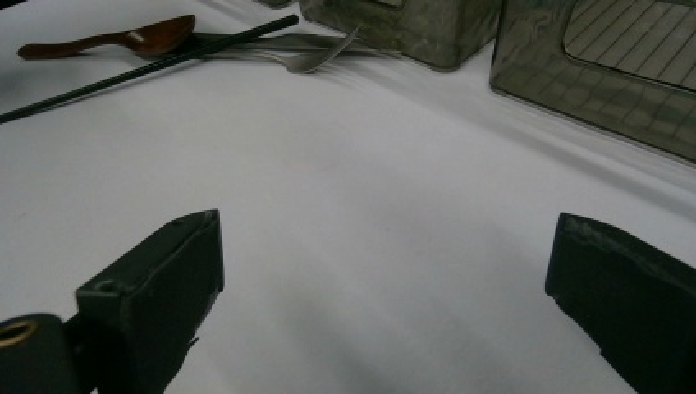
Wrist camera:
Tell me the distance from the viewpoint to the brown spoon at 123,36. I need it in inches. 11.0 inches
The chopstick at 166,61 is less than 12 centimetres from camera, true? no
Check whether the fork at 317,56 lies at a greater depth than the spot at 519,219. yes
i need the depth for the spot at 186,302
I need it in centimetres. 6.8 centimetres
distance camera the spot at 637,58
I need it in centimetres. 19.9 centimetres
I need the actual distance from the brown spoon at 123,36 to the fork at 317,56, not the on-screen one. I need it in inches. 6.4 inches
